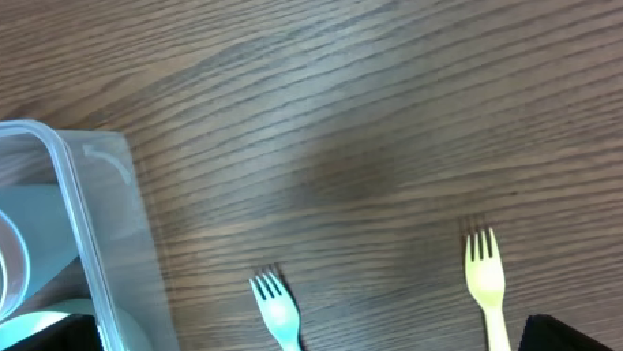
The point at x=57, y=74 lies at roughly 12 inches from the camera.
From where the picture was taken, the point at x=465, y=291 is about 12 inches away.
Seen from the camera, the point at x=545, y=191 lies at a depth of 12 inches.
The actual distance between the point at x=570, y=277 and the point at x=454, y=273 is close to 3 inches.
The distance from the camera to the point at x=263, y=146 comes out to 12 inches.
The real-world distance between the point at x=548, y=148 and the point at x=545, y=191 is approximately 1 inch.
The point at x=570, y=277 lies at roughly 12 inches from the camera.
